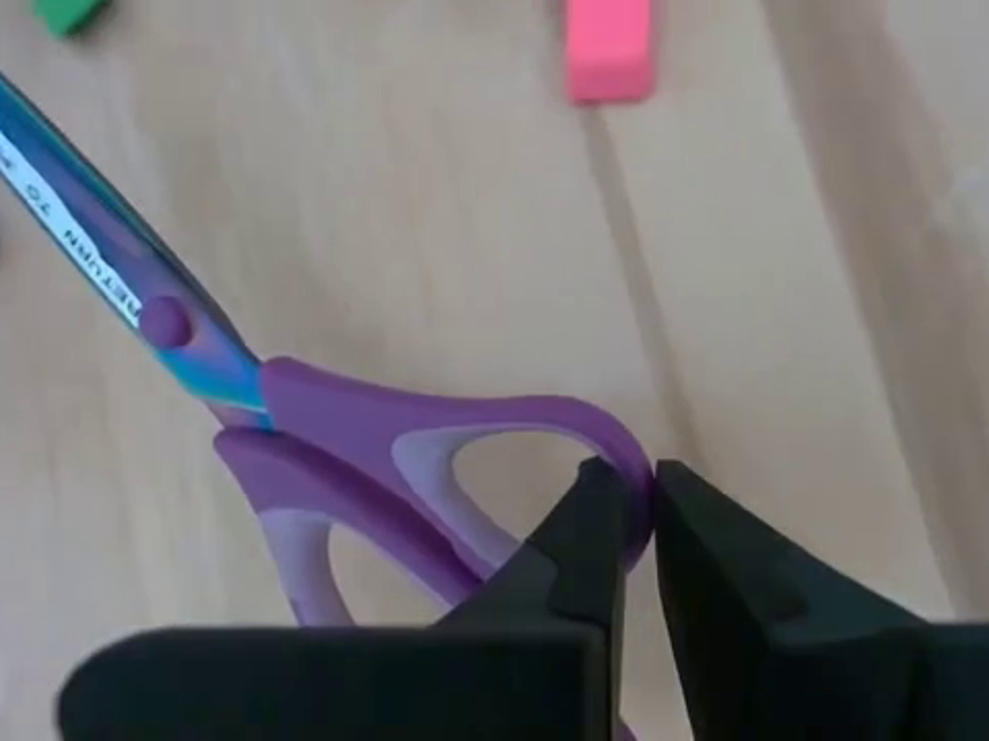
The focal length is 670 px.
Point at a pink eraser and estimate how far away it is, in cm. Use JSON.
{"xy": [612, 75], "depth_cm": 15.3}
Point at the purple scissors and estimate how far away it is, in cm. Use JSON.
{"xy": [338, 445], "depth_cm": 11.3}
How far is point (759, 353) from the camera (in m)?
0.147
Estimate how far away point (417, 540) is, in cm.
11.1
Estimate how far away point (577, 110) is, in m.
0.158
